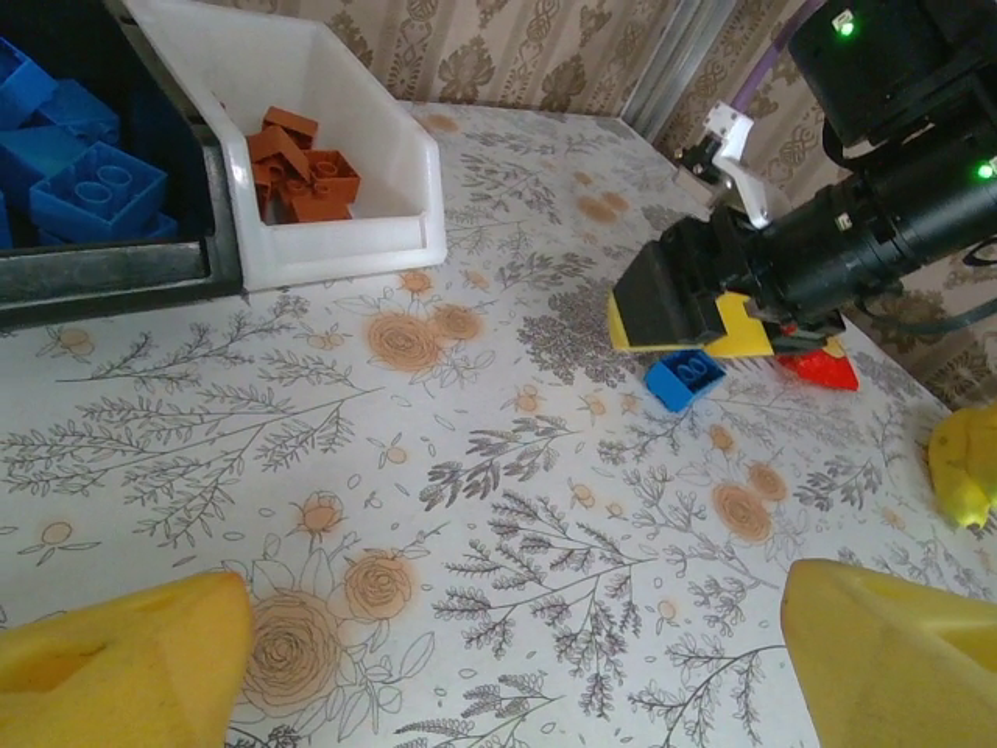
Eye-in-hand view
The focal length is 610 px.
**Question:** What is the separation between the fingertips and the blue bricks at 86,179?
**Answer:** 0.285 metres

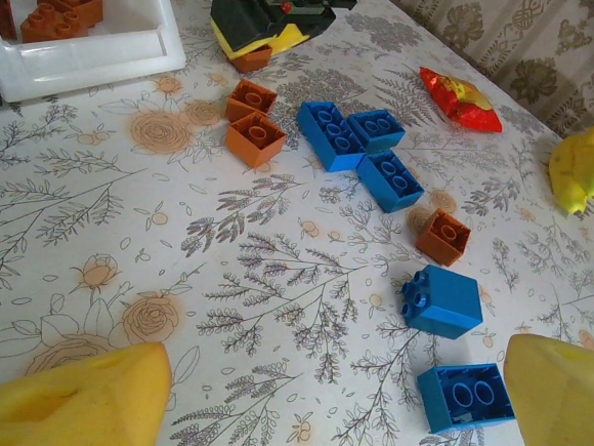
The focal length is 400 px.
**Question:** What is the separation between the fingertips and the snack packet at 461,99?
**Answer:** 0.422 metres

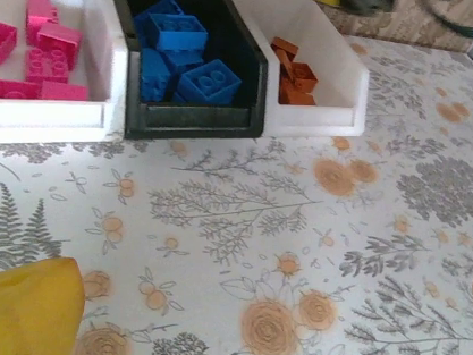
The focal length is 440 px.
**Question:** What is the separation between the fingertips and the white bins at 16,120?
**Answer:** 0.260 metres

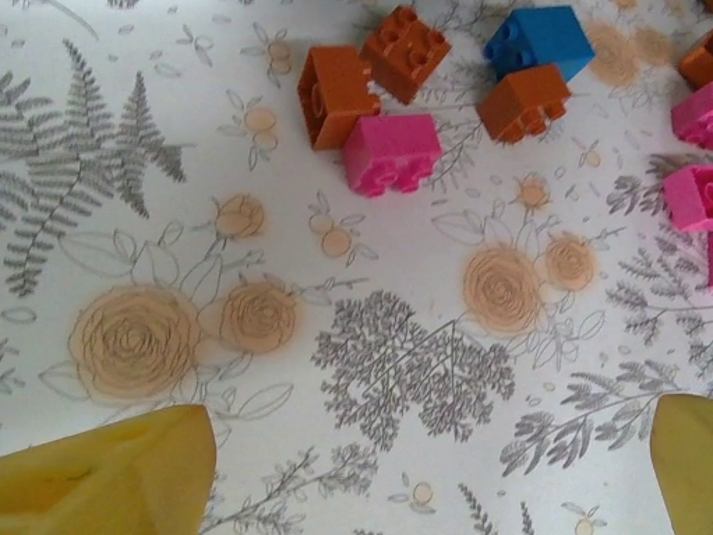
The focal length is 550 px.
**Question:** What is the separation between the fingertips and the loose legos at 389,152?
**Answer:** 0.134 metres

